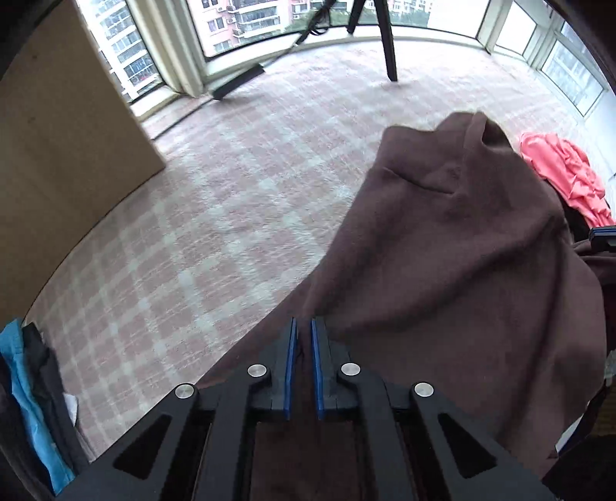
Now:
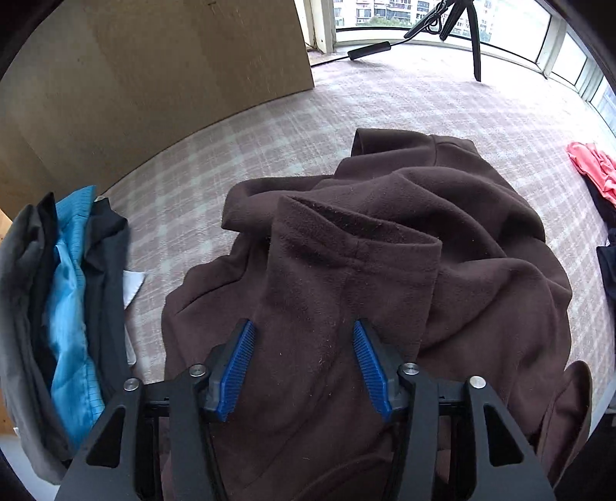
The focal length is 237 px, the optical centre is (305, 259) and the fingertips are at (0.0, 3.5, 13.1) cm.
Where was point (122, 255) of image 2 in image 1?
[57, 380]
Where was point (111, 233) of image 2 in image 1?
[43, 362]
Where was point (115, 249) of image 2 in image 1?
[50, 376]
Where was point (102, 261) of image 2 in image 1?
[45, 388]
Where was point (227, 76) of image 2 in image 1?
[72, 191]
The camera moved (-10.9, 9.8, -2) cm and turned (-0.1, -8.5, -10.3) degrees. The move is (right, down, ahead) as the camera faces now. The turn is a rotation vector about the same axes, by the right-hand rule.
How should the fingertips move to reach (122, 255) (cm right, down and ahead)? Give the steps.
Same point in image 1: (57, 380)
Lens distortion: too large to triangulate
Depth by eye ≈ 19.7 cm
Right of the camera ≈ -19.6 cm
Down from the camera ≈ -0.4 cm
Offset = (right, down, depth) − fingertips = (-19.6, -0.4, 19.7) − (0.0, 3.5, 13.1) = (-19.6, -3.9, 6.6) cm
Between the fingers? no
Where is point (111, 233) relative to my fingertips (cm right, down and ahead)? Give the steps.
Same point in image 1: (43, 362)
Lens distortion: too large to triangulate
Depth by eye ≈ 19.3 cm
Right of the camera ≈ -21.2 cm
Down from the camera ≈ -2.8 cm
Offset = (right, down, depth) − fingertips = (-21.2, -2.8, 19.3) − (0.0, 3.5, 13.1) = (-21.2, -6.3, 6.2) cm
Between the fingers? no
